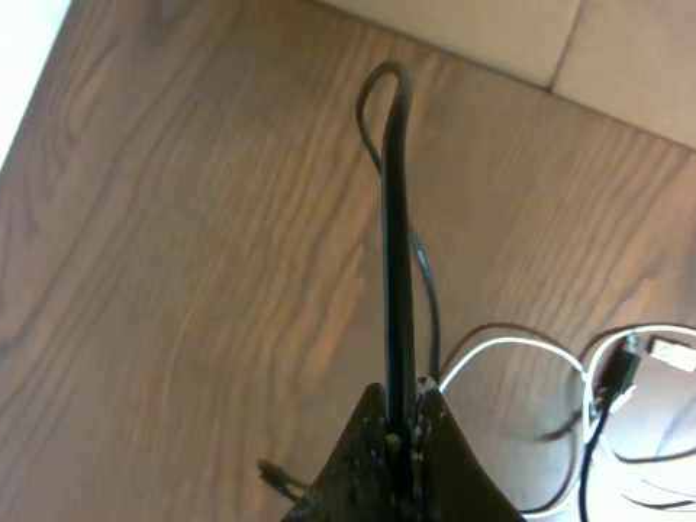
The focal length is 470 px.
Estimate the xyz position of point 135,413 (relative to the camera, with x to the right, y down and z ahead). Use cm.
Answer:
(-17.5, 12.7, 40.6)

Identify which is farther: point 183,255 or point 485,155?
point 183,255

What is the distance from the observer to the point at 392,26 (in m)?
0.35

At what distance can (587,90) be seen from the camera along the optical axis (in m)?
0.29

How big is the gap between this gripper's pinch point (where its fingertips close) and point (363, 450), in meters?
0.03

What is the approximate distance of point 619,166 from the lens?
304 mm

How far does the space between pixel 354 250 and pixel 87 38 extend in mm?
304

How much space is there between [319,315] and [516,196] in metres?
0.17

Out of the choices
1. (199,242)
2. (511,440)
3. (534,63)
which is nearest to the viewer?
(534,63)

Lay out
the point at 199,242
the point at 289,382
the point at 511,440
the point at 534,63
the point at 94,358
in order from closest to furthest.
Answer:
1. the point at 534,63
2. the point at 511,440
3. the point at 289,382
4. the point at 199,242
5. the point at 94,358

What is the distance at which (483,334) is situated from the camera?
32.8 cm

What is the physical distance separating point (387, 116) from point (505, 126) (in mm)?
87

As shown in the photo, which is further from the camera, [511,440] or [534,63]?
[511,440]

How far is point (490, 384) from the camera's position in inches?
12.86

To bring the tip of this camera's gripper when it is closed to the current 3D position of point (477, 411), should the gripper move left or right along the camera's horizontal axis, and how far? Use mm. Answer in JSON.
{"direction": "right", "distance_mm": 84}

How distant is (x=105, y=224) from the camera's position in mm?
418

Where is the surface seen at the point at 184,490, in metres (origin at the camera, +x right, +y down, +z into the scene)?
(-0.131, 0.186, 0.392)

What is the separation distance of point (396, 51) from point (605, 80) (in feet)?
0.49

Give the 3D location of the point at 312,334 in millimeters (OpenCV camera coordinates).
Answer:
(-26, 56, 364)

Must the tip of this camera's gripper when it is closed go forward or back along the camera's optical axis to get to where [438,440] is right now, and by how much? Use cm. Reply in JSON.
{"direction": "back", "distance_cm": 2.7}

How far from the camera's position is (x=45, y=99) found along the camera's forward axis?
1.435ft

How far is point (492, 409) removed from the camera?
0.33 meters

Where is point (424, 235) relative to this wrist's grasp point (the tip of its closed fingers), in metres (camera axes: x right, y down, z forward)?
(0.048, -0.053, 0.247)

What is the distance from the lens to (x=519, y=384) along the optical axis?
321mm

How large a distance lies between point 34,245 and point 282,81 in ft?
0.87

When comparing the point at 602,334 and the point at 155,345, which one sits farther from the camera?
the point at 155,345

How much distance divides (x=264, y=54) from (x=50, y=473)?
0.40 metres
